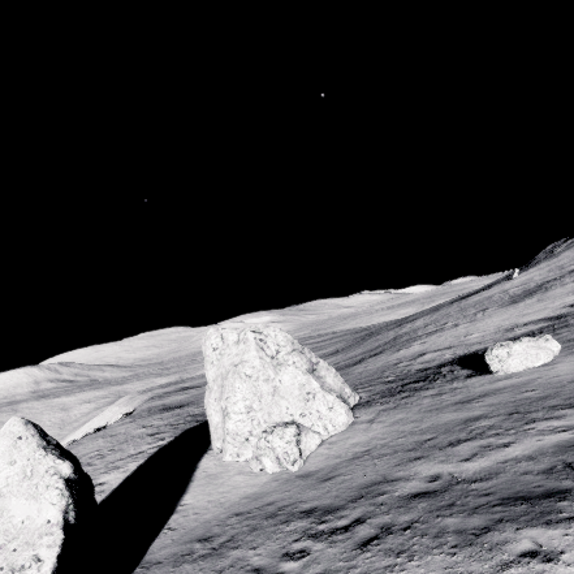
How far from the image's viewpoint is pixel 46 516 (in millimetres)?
9873

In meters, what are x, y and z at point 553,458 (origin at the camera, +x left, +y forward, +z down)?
(-5.91, 9.87, 3.95)

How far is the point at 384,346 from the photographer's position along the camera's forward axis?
4128cm

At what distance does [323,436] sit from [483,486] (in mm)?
7540

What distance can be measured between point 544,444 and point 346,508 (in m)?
5.10

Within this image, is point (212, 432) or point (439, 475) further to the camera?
point (212, 432)

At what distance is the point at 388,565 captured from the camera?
7.76 meters

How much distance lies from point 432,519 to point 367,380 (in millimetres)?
18019

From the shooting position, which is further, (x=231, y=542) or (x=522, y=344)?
(x=522, y=344)

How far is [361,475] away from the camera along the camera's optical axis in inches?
495

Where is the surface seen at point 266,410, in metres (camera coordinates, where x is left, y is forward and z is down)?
(0.90, 16.29, 5.05)

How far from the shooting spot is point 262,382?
1656cm

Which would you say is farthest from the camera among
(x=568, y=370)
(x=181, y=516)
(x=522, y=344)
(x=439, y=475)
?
(x=522, y=344)

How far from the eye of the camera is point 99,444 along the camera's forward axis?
3752 centimetres

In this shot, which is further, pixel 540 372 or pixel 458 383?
pixel 458 383

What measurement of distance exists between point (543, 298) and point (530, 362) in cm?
1983

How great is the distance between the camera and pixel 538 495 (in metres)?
8.39

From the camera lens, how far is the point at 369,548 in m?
8.54

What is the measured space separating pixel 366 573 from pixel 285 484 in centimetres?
688

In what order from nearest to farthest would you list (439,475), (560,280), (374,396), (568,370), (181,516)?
(439,475) < (181,516) < (568,370) < (374,396) < (560,280)

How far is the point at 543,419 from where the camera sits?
40.1 feet

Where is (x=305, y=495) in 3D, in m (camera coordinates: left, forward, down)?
(-0.52, 12.64, 6.59)

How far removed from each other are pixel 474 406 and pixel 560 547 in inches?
340
